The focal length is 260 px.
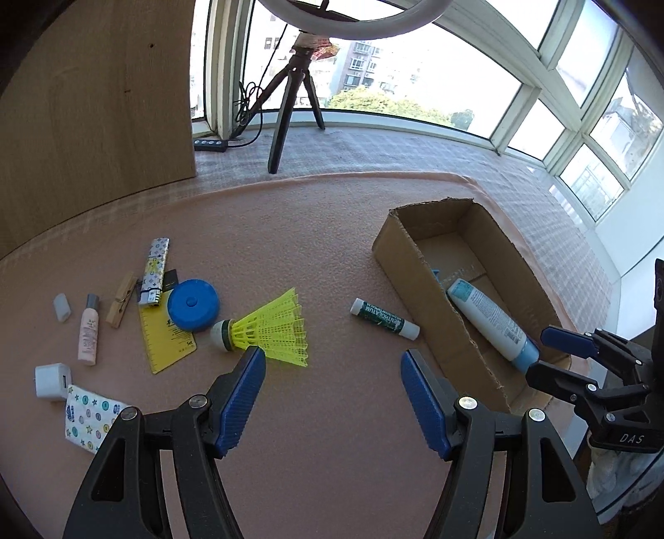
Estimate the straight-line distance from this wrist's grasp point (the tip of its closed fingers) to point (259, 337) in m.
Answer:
0.073

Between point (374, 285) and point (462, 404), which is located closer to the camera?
point (462, 404)

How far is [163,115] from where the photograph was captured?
8.48 inches

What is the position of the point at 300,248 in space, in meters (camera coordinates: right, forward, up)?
(-0.036, 0.274, 0.037)

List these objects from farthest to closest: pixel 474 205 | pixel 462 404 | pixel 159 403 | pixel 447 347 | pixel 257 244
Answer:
1. pixel 474 205
2. pixel 257 244
3. pixel 447 347
4. pixel 159 403
5. pixel 462 404

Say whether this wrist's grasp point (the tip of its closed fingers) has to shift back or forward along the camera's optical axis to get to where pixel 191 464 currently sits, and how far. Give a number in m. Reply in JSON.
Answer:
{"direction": "back", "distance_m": 0.084}

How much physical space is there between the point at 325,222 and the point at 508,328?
250mm

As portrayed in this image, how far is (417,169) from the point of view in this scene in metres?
0.439

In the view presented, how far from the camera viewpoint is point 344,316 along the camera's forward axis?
0.244m

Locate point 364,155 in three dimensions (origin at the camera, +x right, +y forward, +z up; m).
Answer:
(0.056, 0.421, 0.232)

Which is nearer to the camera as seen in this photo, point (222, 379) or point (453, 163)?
point (222, 379)

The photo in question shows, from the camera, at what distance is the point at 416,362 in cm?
10.4

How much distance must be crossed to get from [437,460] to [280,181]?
0.375m

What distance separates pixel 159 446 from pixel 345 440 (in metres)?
0.162

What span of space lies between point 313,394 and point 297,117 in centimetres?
48.2

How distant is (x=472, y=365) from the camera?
0.189 m

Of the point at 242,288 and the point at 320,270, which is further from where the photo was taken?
the point at 320,270

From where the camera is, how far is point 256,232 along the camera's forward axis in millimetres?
274

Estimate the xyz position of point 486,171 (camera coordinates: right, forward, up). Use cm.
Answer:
(42.0, 56.2, 30.7)

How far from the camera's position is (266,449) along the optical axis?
0.547 feet

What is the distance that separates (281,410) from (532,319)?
324 millimetres

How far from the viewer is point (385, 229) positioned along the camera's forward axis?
0.254 meters

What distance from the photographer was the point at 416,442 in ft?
0.627

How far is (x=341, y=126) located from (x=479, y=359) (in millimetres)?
504

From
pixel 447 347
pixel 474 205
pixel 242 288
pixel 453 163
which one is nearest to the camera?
pixel 447 347

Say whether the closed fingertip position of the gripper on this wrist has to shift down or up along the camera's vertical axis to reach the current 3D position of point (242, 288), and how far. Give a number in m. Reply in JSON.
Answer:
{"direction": "up", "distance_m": 0.029}

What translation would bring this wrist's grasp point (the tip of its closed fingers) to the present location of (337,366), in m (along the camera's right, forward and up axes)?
(0.003, 0.086, -0.039)
